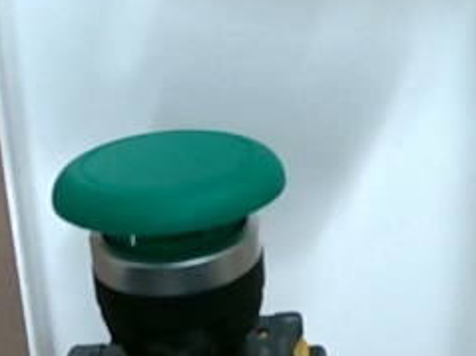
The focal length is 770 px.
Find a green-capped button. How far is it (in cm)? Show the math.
Pixel: (174, 181)
Endpoints: (52, 195), (283, 172)
Size in the image = √((283 − 52)² + (195 − 172)²) = 232 px
True size ≈ 4.0 cm
Depth = focal length × true size ÷ size in the image = 770 × 4.0 ÷ 232 = 13.3 cm
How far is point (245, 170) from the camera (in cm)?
13.3
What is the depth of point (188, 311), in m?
0.125
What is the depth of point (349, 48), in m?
0.194
